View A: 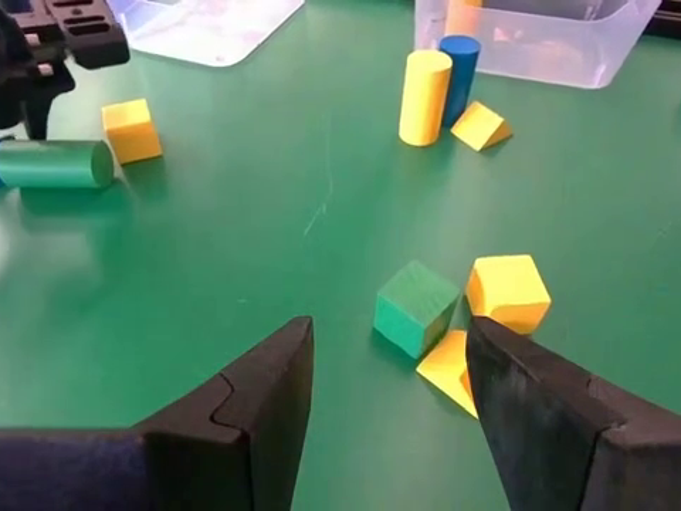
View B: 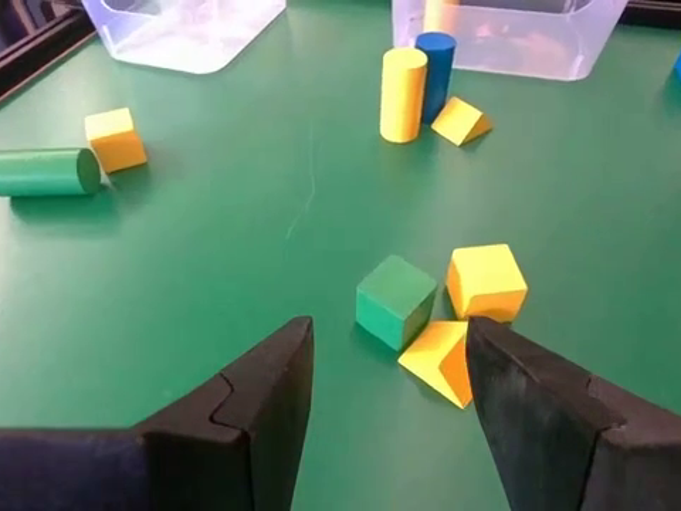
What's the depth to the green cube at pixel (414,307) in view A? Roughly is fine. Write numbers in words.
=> Twenty-two centimetres
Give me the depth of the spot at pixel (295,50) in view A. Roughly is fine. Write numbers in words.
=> Forty-four centimetres
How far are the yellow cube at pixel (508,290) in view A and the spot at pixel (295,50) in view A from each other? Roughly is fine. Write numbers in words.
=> Thirty-three centimetres
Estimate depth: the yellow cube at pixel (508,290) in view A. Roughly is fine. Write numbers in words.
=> Twenty-two centimetres
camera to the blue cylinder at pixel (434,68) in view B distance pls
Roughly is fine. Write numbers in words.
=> Thirty-three centimetres
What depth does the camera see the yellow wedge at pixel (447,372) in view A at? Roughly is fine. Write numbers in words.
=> Twenty-two centimetres
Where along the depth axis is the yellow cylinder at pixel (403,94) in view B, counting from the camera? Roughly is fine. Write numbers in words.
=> Thirty-two centimetres
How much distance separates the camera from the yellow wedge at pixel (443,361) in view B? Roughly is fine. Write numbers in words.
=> Twenty-one centimetres
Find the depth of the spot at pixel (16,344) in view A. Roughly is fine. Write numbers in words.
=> Twenty-four centimetres
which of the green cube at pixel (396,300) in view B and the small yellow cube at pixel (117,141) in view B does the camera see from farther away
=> The small yellow cube
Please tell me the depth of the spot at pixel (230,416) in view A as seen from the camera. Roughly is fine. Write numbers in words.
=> Six centimetres
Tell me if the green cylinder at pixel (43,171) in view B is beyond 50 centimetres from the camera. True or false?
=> False
